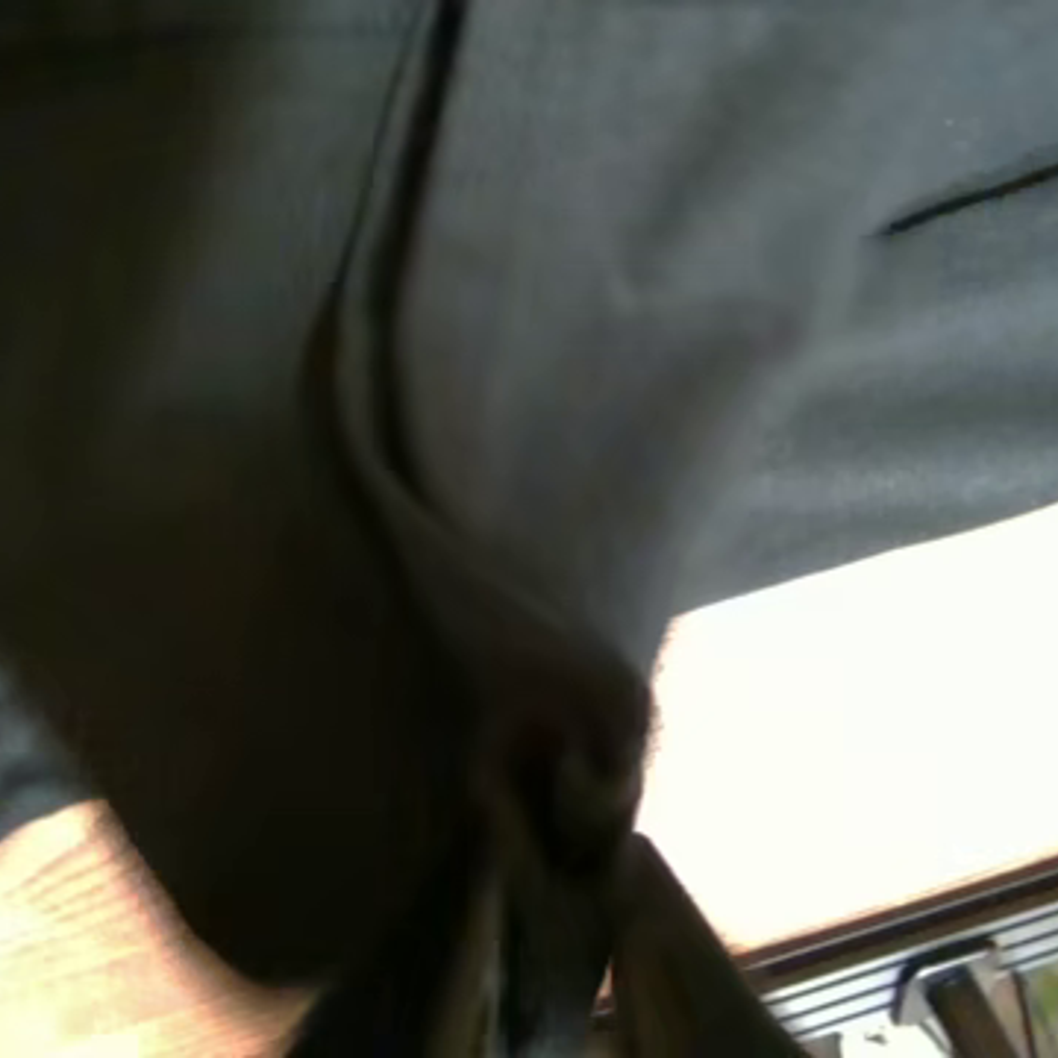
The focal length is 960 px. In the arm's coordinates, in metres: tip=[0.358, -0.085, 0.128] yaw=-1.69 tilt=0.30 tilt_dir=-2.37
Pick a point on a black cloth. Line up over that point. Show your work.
Black cloth: at (368, 339)
Spot straight below the gripper: (421, 342)
Gap right in the image ≈ -0.010 m
Gap up in the image ≈ 0.001 m
Image right, in the arm's axes = (cos(yaw), sin(yaw)) = (cos(-1.69), sin(-1.69)) = (-0.119, -0.993)
Image up, in the arm's axes = (-sin(yaw), cos(yaw)) = (0.993, -0.119)
Move = gap right × image right + gap up × image up = -0.010 × (-0.119, -0.993) + 0.001 × (0.993, -0.119) = (0.002, 0.010) m
Target = tip + move = (0.358, -0.085) + (0.002, 0.010) = (0.360, -0.075) m
Distance to move = √(0.002² + 0.010²) = 0.010 m
Lined up before moving (within 0.02 m)? 0.010 < 0.02, so yes
